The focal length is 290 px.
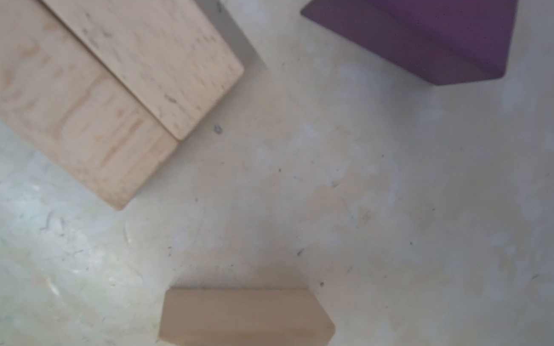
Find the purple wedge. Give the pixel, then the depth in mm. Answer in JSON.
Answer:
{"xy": [429, 23], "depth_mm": 89}

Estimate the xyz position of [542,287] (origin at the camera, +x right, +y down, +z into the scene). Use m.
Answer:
(0.165, 0.067, 0.177)

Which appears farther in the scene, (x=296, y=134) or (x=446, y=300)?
(x=446, y=300)

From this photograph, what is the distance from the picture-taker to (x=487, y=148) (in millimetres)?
140

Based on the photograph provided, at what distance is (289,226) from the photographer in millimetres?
121

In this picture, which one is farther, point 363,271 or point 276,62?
point 363,271

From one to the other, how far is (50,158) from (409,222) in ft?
0.47

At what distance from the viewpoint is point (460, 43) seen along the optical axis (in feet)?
0.30

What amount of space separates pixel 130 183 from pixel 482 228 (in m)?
0.17

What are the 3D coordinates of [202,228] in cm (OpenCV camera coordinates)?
(-3.0, 2.1, 11.1)

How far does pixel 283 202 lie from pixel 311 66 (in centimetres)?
4.9

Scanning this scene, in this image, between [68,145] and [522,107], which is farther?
[522,107]

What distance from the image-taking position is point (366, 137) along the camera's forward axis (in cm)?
12.2

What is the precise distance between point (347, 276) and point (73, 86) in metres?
0.13

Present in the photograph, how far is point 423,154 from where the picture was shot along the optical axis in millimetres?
131

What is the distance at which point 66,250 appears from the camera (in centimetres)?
9.9

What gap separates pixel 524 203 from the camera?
0.15 m

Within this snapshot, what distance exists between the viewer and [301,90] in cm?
11.1
